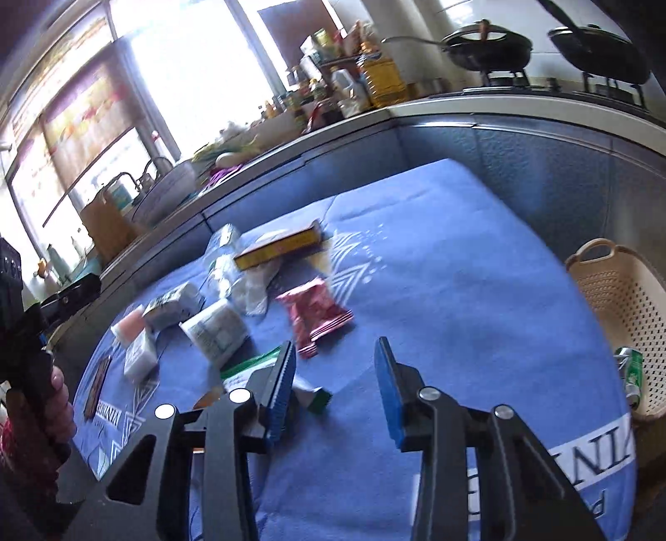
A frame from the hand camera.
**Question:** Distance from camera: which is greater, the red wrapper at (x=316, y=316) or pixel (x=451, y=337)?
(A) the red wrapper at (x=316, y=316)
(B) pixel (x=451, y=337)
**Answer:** (A)

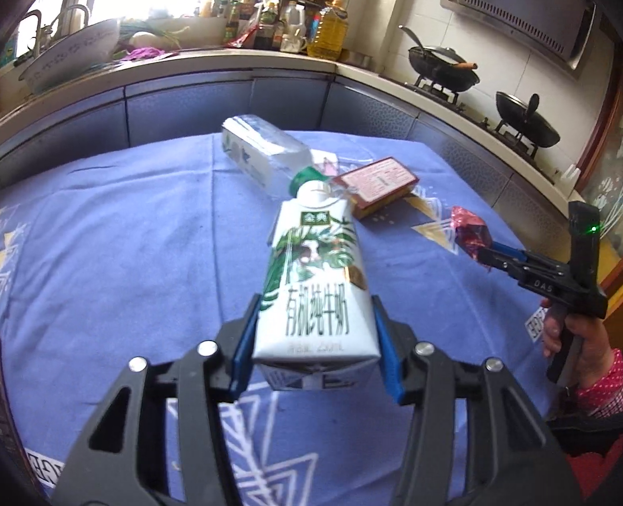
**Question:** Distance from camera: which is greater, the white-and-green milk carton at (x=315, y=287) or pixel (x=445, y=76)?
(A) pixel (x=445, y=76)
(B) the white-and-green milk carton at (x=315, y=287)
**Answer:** (A)

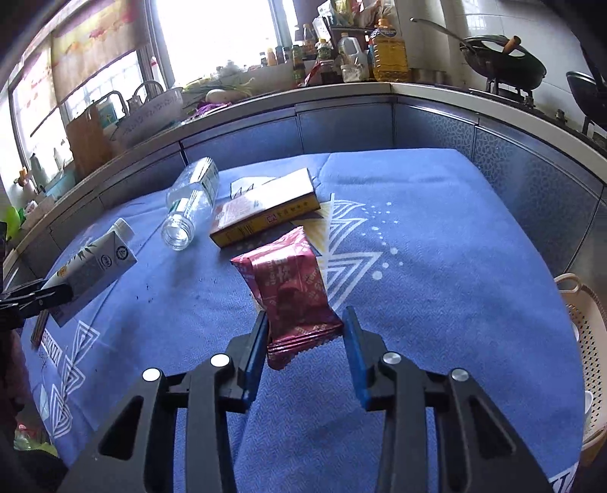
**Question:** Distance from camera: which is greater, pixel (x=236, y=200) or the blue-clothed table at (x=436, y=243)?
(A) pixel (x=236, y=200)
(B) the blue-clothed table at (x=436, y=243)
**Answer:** (A)

